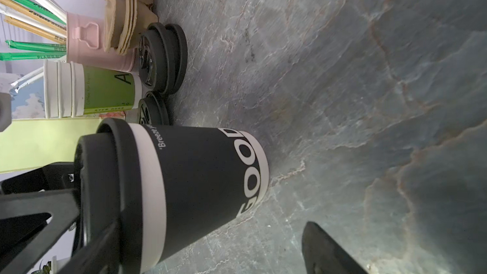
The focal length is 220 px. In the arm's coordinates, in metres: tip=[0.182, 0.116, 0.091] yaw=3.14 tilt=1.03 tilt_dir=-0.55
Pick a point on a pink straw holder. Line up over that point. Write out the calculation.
Pink straw holder: at (90, 40)
Going straight down, the gripper lands at: (313, 192)
Error right in the picture: about -0.369 m
Error up in the picture: about 0.169 m
Picture right, in the arm's axes = (cos(yaw), sin(yaw)) = (cos(3.14), sin(3.14)) = (-1.000, 0.002)
Picture up, in the arm's axes = (-sin(yaw), cos(yaw)) = (-0.002, -1.000)
Move = error right * picture right + error up * picture up = -0.369 * (-1.000, 0.002) + 0.169 * (-0.002, -1.000) = (0.369, -0.170) m
Target = tip + move = (0.182, 0.116) + (0.369, -0.170) = (0.551, -0.054) m
Distance to move = sqrt(0.369^2 + (-0.170)^2) = 0.406 m
Already lined up (within 0.02 m)? 0.406 >= 0.02, so no
